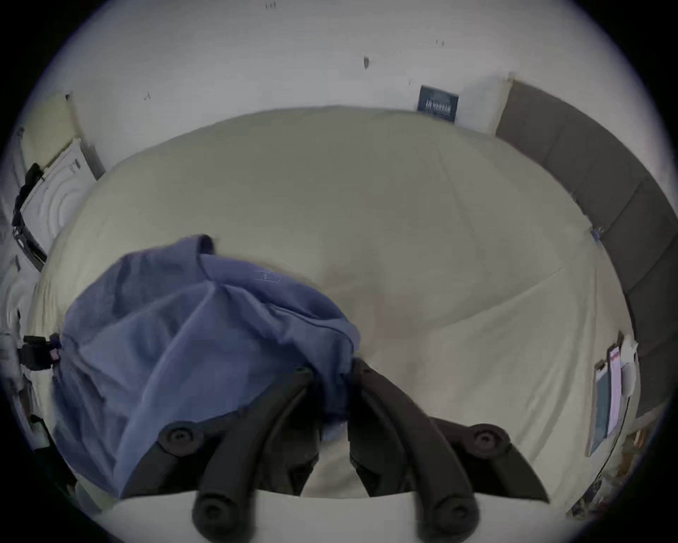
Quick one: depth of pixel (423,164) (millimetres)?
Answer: 274 mm.
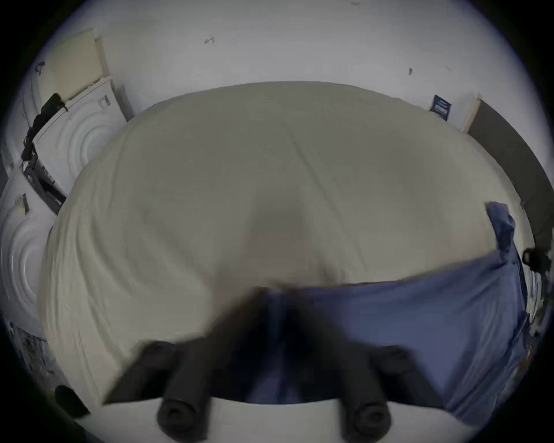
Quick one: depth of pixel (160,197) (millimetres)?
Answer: 175 mm.
